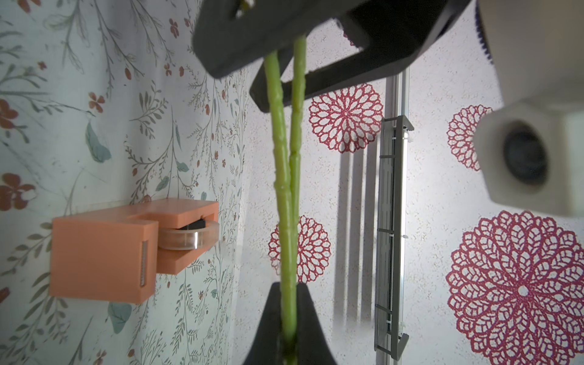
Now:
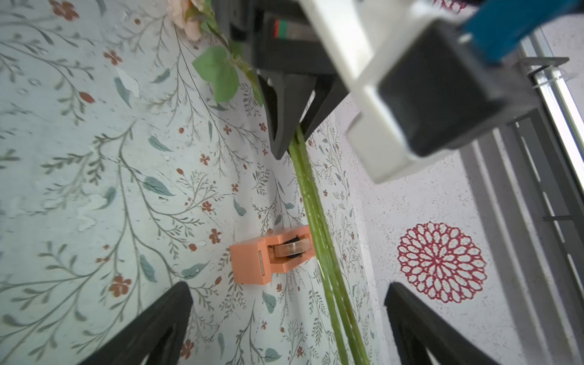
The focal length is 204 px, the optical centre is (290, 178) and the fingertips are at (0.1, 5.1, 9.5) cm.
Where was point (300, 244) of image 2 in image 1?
[204, 233]
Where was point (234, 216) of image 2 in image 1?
[81, 159]
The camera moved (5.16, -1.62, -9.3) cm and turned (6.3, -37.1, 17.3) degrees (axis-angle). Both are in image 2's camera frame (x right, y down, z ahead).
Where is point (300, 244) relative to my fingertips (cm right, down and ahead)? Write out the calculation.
In image 1: (204, 233)
Lens distortion: small
Corrected for the turn = (204, 233) rotated by (-6.3, 37.1, -17.3) degrees = (364, 260)
Shift in x = 364 − 300 = 64 px
Pixels from centre = 364 − 290 = 74 px
Depth = (focal length × move right − pixels from centre × move ahead) / shift = (204 × 5.16 − 74 × (-9.3)) / 64 = (1052.64 − (-688.2)) / 64 = 1740.84 / 64 = 27.2 cm
Right of the camera ≈ 1.3 cm
Down from the camera ≈ 8.1 cm
Offset = (right, down, depth) − fingertips = (1.3, 8.1, 27.2) − (0.1, 5.1, 9.5) = (1.2, 3.0, 17.7) cm
Would closing now pinch that exact spot? no
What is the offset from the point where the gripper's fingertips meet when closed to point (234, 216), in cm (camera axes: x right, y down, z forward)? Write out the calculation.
In image 1: (81, 159)
Lens distortion: small
Corrected for the turn = (81, 159) rotated by (-6.3, 37.1, -17.3) degrees = (263, 212)
Shift in x = 263 − 234 = 29 px
Pixels from centre = 263 − 290 = -27 px
Depth = (focal length × move right − pixels from centre × move ahead) / shift = (204 × 5.16 − (-27) × (-9.3)) / 29 = (1052.64 − 251.1) / 29 = 801.54 / 29 = 27.6 cm
Right of the camera ≈ -7.6 cm
Down from the camera ≈ 4.8 cm
Offset = (right, down, depth) − fingertips = (-7.6, 4.8, 27.6) − (0.1, 5.1, 9.5) = (-7.7, -0.3, 18.1) cm
Would closing now pinch that exact spot? no
